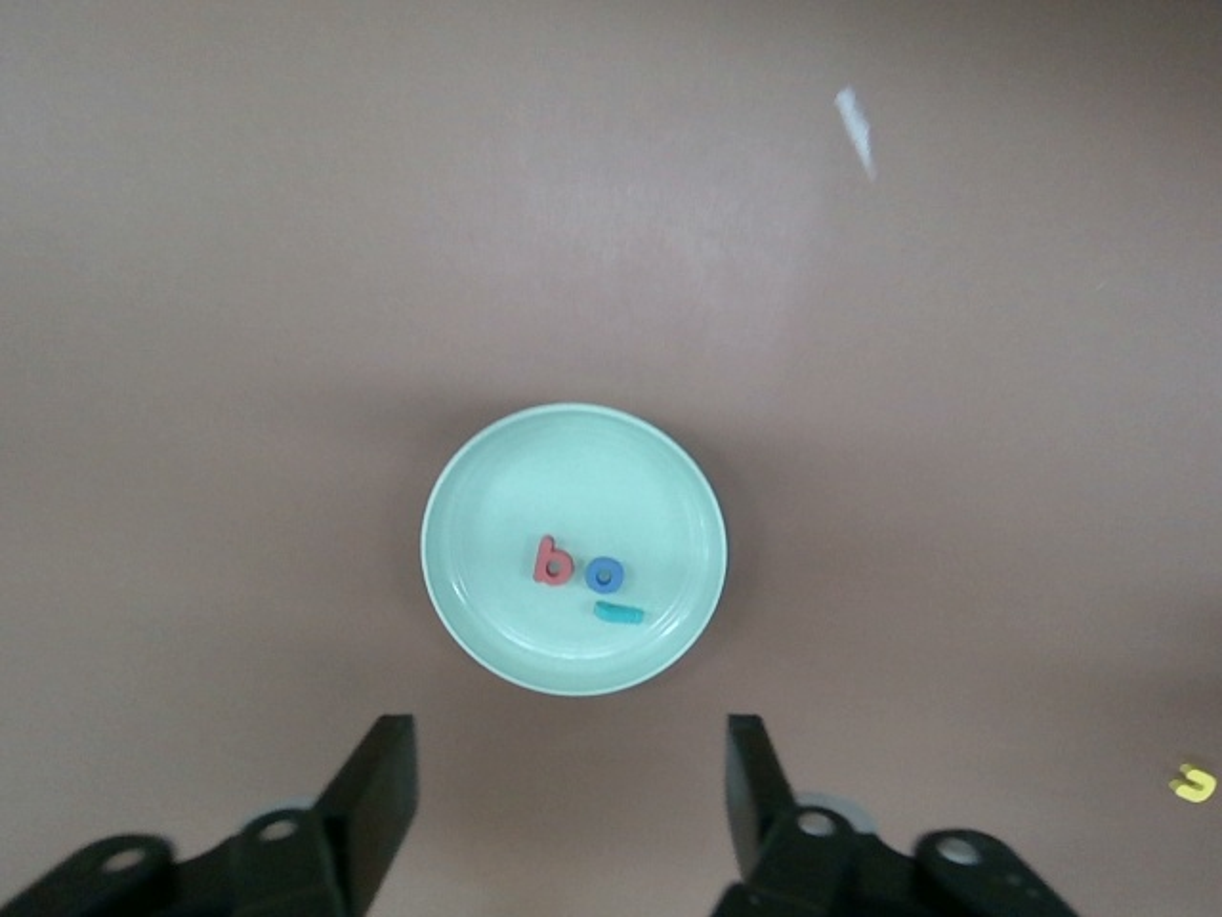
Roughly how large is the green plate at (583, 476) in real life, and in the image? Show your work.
Physical size: about 19.8 cm
Edge pixels: (422, 549), (726, 549)
Size in pixels = 726 - 422 = 304 px
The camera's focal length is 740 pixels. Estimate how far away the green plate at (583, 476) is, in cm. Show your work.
Distance = focal length * physical size / size in pixels = 740 * 19.8 / 304 = 48.2 cm
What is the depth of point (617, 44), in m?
0.440
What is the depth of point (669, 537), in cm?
49.6
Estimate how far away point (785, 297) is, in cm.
47.0
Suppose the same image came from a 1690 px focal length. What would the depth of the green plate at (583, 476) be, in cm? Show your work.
Distance = focal length * physical size / size in pixels = 1690 * 19.8 / 304 = 110.1 cm
